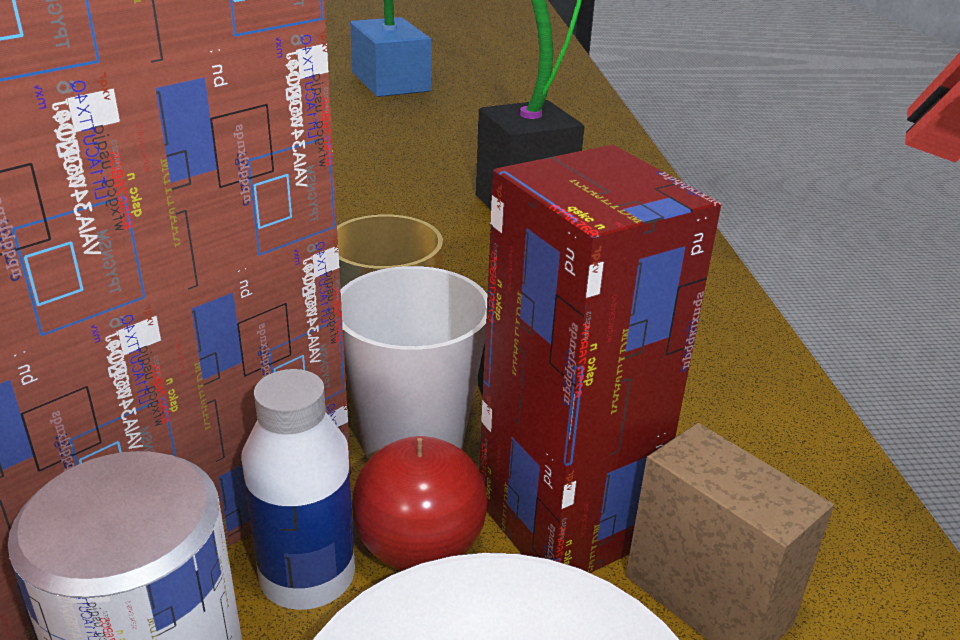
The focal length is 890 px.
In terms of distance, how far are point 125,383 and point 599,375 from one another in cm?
20.1

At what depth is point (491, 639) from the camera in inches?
16.10

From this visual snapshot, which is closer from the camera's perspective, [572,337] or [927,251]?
[572,337]

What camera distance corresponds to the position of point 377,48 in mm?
1034

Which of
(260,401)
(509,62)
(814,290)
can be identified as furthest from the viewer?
(814,290)

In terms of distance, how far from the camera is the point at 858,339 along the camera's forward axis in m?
1.963

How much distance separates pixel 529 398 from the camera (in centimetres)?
41.6

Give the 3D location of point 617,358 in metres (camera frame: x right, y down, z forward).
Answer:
(0.059, 0.017, 0.383)

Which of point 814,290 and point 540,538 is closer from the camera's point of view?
point 540,538

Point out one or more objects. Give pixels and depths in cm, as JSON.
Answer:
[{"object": "box", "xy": [724, 538], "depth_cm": 39.3}]

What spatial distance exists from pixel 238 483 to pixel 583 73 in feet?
2.852

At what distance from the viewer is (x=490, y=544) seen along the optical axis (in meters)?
0.472

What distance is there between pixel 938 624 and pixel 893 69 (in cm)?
380.7

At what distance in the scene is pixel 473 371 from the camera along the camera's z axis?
489 millimetres

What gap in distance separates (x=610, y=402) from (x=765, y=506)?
0.080 metres

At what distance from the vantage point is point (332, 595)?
43.5cm

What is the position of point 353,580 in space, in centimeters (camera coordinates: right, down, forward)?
(-6.3, 13.1, 44.8)

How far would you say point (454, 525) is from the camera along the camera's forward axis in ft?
1.390
